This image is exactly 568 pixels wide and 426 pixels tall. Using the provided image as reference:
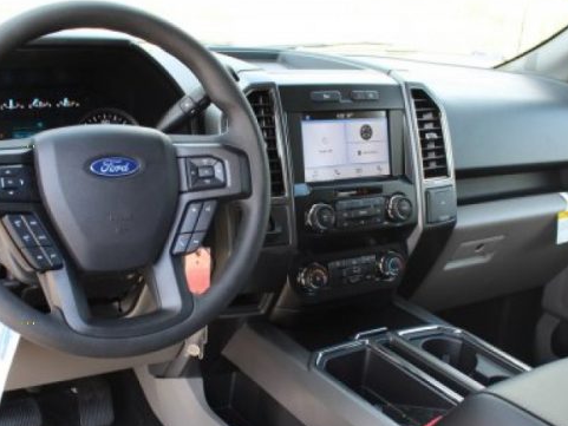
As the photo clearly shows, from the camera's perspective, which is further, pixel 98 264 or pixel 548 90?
pixel 548 90

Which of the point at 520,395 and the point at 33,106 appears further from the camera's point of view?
the point at 33,106

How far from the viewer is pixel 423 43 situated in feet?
10.0

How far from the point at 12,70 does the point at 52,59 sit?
88 millimetres

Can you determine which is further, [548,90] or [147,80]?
[548,90]

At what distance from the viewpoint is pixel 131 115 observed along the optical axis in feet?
5.98

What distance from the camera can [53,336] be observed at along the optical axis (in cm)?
116

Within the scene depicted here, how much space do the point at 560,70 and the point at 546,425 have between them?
1836mm

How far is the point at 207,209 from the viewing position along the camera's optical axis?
134 centimetres

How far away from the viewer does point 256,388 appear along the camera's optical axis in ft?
6.61

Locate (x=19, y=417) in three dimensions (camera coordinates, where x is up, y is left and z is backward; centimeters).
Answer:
(-55, 72, -208)

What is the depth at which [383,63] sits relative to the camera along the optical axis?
2.37 meters

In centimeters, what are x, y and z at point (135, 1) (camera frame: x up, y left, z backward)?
(35, 24, -131)

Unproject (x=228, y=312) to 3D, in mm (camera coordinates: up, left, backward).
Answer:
(-251, 140, -1980)

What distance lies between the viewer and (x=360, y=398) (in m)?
1.67

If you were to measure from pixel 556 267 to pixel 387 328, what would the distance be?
1.01 metres

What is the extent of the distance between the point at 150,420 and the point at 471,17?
530cm

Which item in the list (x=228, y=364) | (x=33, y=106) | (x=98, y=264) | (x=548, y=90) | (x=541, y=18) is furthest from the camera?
(x=541, y=18)

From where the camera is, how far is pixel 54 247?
1217 mm

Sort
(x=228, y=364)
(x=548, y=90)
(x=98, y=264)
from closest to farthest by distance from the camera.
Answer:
(x=98, y=264), (x=228, y=364), (x=548, y=90)

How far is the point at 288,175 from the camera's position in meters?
1.86

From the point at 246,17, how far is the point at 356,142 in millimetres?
3762

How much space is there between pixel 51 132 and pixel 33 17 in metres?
0.17
